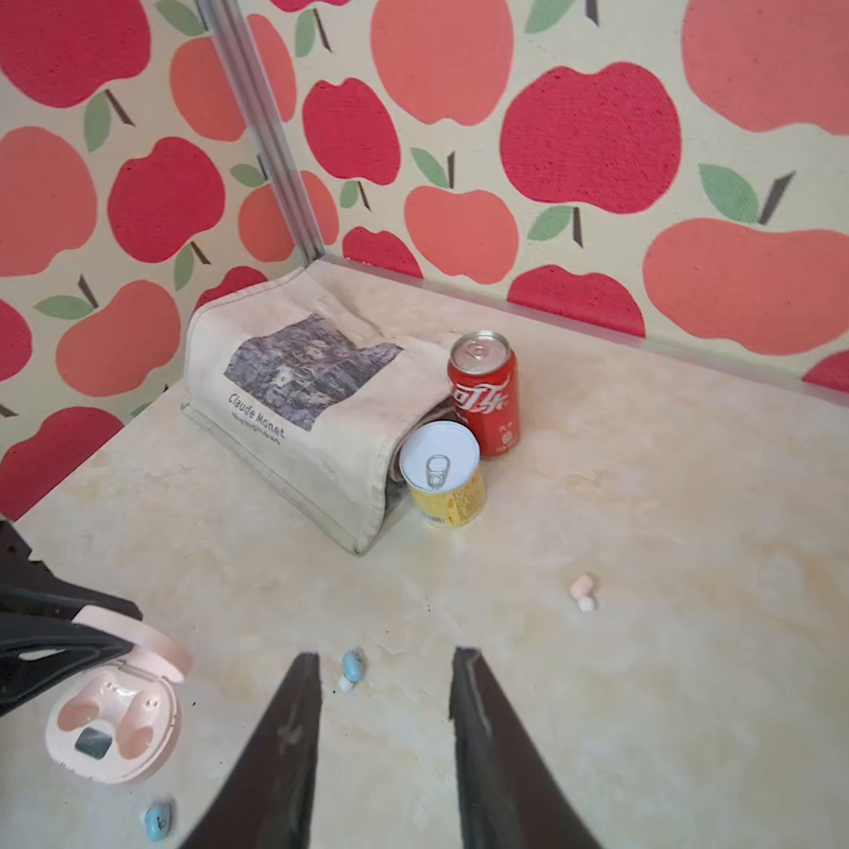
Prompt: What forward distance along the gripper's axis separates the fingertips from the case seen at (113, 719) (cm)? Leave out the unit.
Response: 6.4

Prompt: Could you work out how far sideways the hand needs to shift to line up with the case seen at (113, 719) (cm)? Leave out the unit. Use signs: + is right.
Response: -11.7

